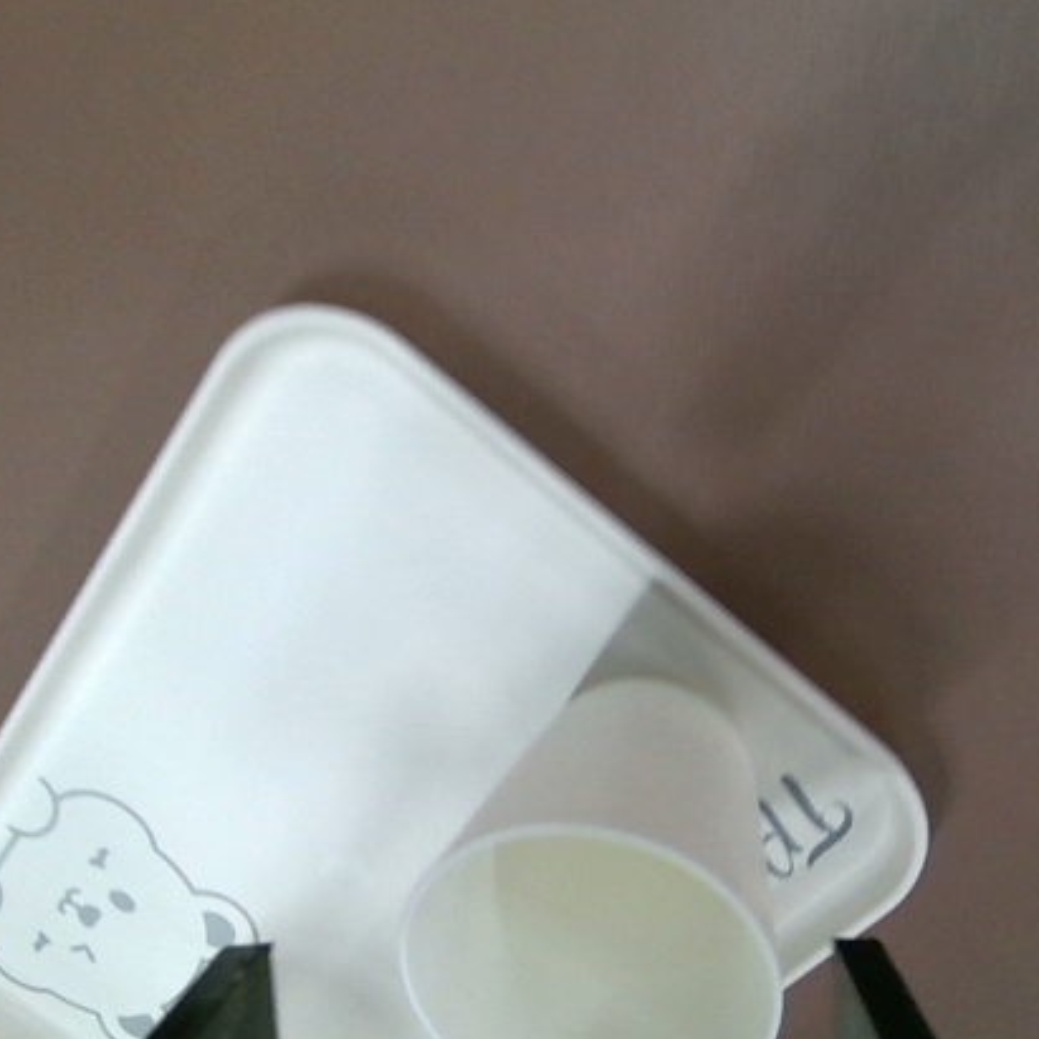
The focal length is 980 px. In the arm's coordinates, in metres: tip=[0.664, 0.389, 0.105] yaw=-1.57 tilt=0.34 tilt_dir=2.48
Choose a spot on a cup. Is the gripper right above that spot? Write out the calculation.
Cup: at (620, 1022)
Spot straight below the gripper: (643, 718)
Gap right in the image ≈ 0.005 m (as if seen from straight overhead; perspective puts the point's pixel left of the landing spot)
Gap up in the image ≈ -0.044 m
Image right, in the arm's axes = (cos(yaw), sin(yaw)) = (cos(-1.57), sin(-1.57)) = (0.001, -1.000)
Image up, in the arm's axes = (-sin(yaw), cos(yaw)) = (1.000, 0.001)
Move = gap right · image right + gap up · image up = 0.005 · (0.001, -1.000) + (-0.044) · (1.000, 0.001) = (-0.044, -0.005) m
New position = tip + move = (0.664, 0.389) + (-0.044, -0.005) = (0.620, 0.384) m
Length of the move = √((-0.044)² + (-0.005)²) = 0.044 m
Lined up (within 0.02 m)? 0.044 ≥ 0.02, so no
